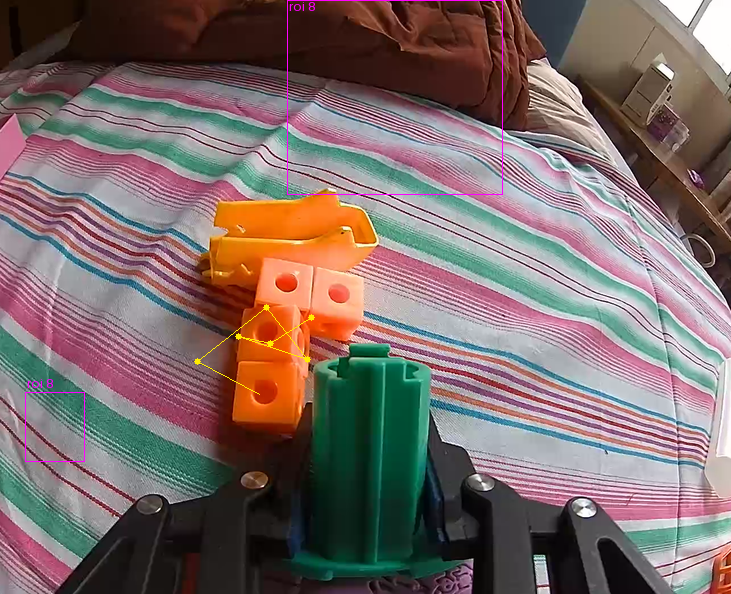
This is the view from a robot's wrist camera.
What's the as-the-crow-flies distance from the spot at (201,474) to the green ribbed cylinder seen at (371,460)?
Roughly 6.4 cm.
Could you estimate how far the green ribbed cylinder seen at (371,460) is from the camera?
Its depth is about 7.0 cm.
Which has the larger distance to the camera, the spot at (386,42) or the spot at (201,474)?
My answer is the spot at (386,42).
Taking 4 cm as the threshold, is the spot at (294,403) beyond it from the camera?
yes
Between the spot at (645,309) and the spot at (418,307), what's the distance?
Close to 20.6 cm.
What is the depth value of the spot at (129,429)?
The spot at (129,429) sits about 9.5 cm away.
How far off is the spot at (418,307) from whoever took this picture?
I'd estimate 15.5 cm.
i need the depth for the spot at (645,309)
It's about 21.2 cm away.
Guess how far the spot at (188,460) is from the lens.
Depth: 9.5 cm.
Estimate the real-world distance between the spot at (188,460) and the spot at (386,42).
roughly 31.0 cm
